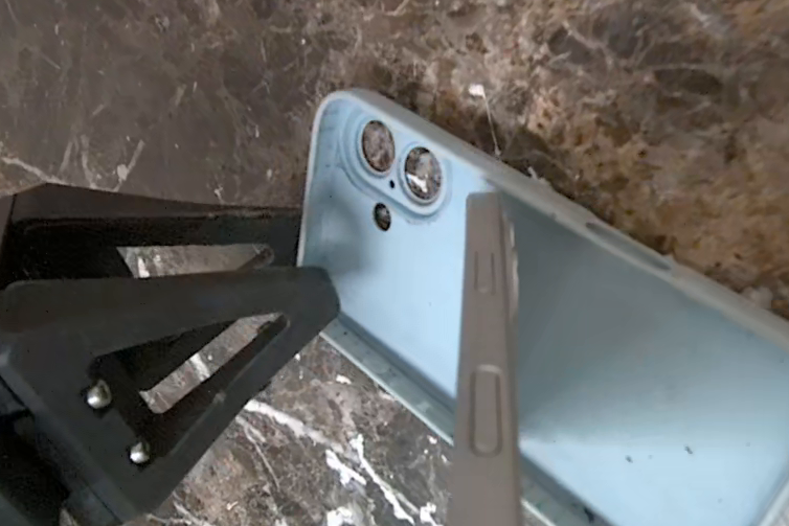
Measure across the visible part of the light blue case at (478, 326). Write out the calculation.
True size ≈ 14.9 cm
Opposite edges: (302, 225), (786, 504)
Size in pixels = √((786 − 302)² + (504 − 225)²) = 559 px
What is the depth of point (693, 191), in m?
0.150
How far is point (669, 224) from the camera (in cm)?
15.5
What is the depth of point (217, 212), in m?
0.208
